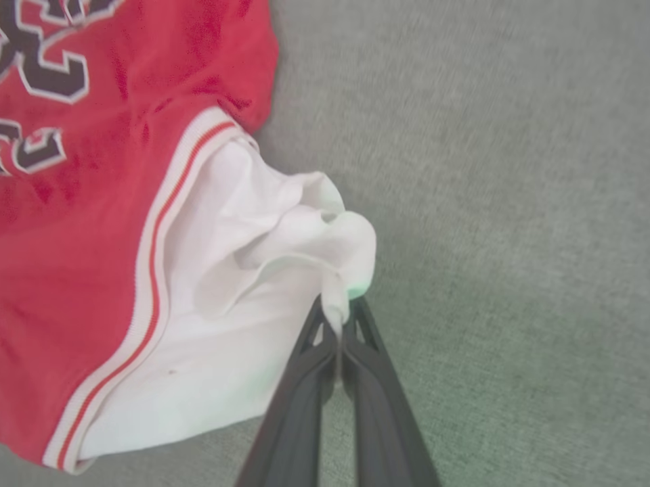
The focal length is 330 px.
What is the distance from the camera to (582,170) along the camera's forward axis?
13.9cm

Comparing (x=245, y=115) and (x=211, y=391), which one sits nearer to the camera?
(x=211, y=391)

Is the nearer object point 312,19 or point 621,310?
point 621,310

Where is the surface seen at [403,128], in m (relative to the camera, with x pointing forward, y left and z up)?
(0.155, -0.037, 0.053)

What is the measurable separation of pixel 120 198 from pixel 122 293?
43 mm

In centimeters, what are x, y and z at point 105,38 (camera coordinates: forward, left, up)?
(16.9, 11.2, 10.4)

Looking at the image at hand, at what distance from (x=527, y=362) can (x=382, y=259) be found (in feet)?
0.229

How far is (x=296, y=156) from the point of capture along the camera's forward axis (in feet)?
0.528

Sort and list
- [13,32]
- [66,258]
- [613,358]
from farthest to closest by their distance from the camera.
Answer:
[13,32] > [66,258] > [613,358]

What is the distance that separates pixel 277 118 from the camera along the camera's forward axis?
0.166m

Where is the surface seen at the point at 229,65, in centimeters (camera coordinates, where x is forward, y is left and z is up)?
(15.5, 4.4, 8.2)

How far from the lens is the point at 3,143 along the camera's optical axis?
0.165 meters

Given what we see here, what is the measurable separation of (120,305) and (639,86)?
24.9 centimetres

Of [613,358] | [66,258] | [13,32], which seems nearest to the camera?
[613,358]

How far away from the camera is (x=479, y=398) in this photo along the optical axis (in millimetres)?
133

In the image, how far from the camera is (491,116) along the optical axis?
15.0cm

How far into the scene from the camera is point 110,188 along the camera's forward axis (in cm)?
15.6

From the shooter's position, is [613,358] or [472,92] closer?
[613,358]

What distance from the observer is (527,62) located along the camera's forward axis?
0.502 ft

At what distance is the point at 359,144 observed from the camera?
0.515 feet

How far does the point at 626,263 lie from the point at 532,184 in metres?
0.047

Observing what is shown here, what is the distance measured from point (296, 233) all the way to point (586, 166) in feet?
0.412

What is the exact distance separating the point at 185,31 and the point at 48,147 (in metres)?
0.085
